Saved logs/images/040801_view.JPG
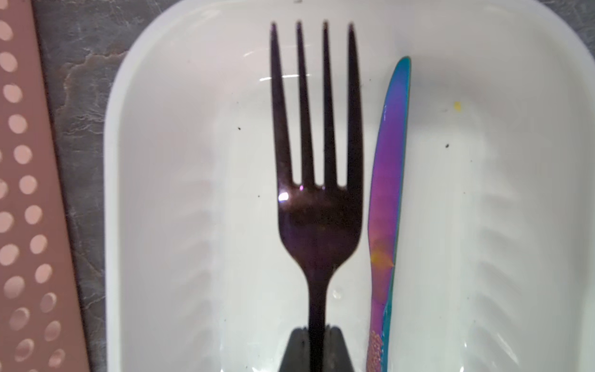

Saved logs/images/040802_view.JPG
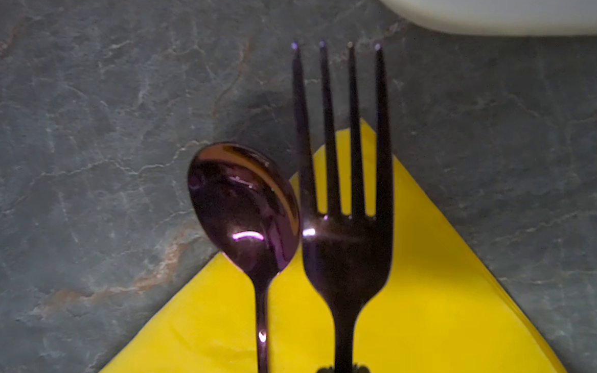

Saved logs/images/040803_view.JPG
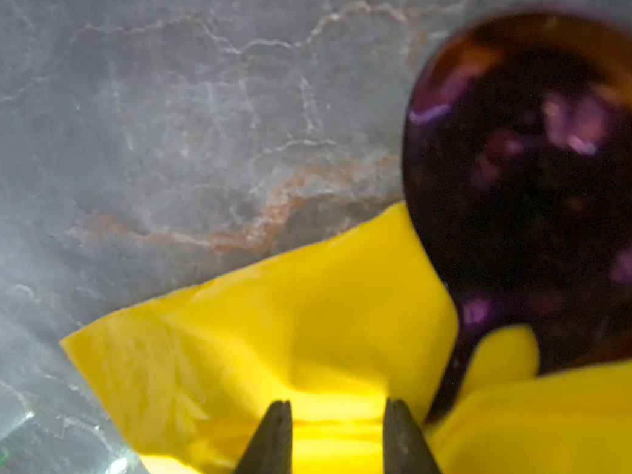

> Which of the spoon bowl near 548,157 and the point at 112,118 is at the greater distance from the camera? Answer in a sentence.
Ranking the spoon bowl near 548,157 and the point at 112,118 by depth, the farther comes out as the point at 112,118.
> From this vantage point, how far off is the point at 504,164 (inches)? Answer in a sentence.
The point at 504,164 appears at a camera distance of 2.7 in.
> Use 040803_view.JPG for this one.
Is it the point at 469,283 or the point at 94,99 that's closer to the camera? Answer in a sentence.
Comparing the point at 469,283 and the point at 94,99, the smaller distance from the camera belongs to the point at 469,283.
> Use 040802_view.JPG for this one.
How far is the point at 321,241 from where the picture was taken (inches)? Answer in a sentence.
The distance between the lens and the point at 321,241 is 3.3 in.
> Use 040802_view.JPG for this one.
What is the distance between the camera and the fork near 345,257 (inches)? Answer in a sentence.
The camera is separated from the fork near 345,257 by 3.3 in.
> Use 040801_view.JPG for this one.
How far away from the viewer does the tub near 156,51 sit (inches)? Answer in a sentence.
The camera sees the tub near 156,51 at a depth of 4.4 in.
